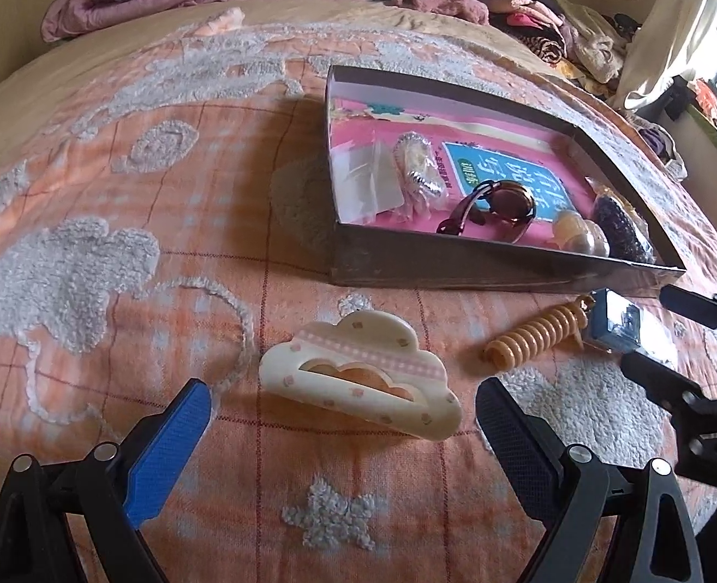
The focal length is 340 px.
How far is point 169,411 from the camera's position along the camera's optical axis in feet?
0.27

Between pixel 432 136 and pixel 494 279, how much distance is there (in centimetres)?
16.4

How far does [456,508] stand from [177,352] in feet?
0.46

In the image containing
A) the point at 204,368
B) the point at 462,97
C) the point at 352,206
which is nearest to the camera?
the point at 204,368

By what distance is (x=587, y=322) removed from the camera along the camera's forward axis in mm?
168

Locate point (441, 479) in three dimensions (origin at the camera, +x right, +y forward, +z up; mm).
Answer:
(36, 124, -80)

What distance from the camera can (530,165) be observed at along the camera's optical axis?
0.903 feet

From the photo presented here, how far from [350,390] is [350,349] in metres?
0.02

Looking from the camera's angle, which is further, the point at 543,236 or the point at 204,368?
the point at 543,236

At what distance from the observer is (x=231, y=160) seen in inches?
8.43

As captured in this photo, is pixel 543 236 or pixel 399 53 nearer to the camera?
pixel 543 236

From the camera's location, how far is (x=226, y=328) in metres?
0.14

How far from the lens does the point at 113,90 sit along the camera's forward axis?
0.29 m

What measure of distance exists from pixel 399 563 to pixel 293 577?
4.3 centimetres

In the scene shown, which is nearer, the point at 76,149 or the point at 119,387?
the point at 119,387

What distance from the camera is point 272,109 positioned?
0.26 metres

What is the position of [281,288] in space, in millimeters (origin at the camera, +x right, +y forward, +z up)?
(-37, 159, 1)

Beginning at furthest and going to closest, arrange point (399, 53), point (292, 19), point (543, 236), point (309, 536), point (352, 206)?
1. point (292, 19)
2. point (399, 53)
3. point (543, 236)
4. point (352, 206)
5. point (309, 536)

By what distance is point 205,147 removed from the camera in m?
0.22

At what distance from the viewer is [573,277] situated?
0.18m

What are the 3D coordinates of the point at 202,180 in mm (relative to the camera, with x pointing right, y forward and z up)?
(-104, 200, 75)

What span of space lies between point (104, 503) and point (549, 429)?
110mm

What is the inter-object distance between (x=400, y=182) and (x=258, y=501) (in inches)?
6.99
